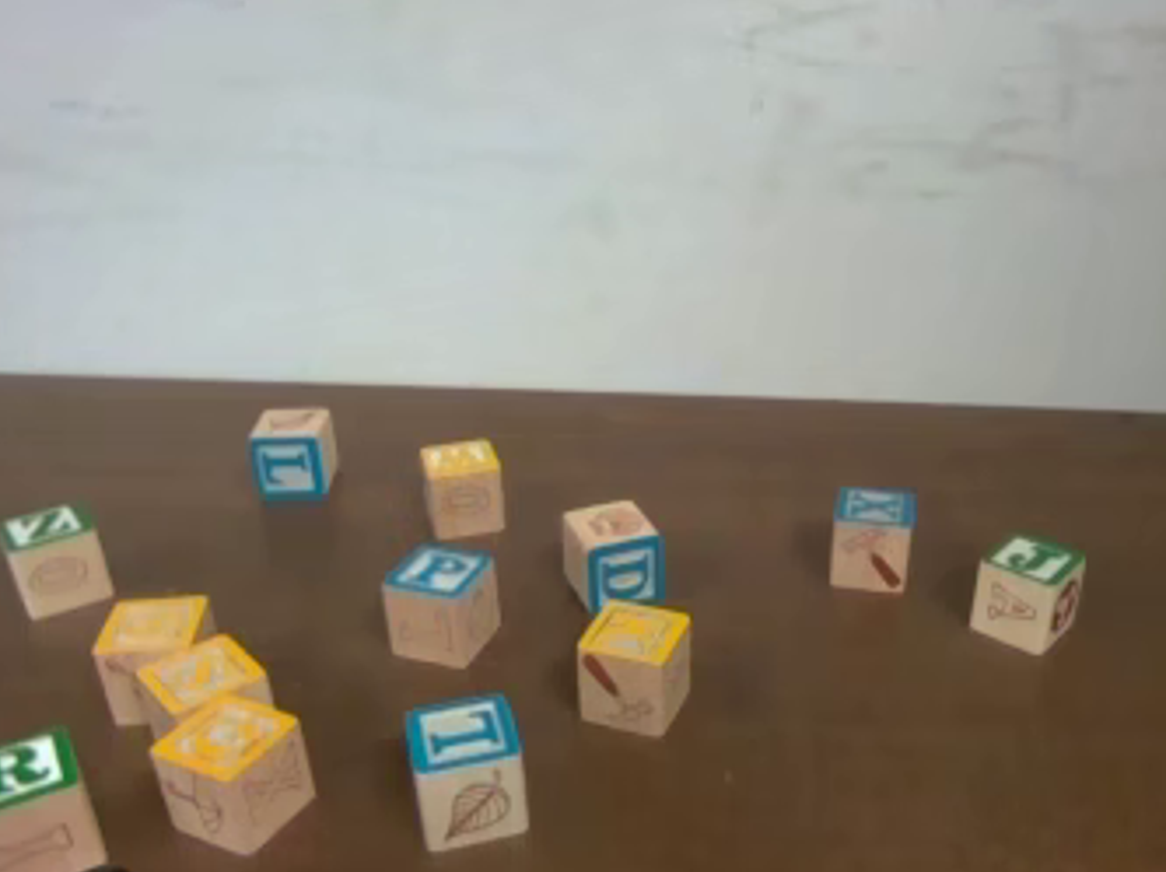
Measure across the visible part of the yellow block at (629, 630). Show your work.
Physical size ≈ 2.8 cm
Edges: (594, 624), (676, 640)
Apparent size = √((676 − 594)² + (640 − 624)²) = 84 px
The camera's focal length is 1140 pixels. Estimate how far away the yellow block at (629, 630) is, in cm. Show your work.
Distance = focal length × physical size ÷ apparent size = 1140 × 2.8 ÷ 84 = 38.0 cm
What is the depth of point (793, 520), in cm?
51.3
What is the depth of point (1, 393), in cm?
62.1
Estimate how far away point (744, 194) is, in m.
0.578
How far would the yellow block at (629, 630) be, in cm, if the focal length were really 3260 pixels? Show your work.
Distance = focal length × physical size ÷ apparent size = 3260 × 2.8 ÷ 84 = 108.7 cm
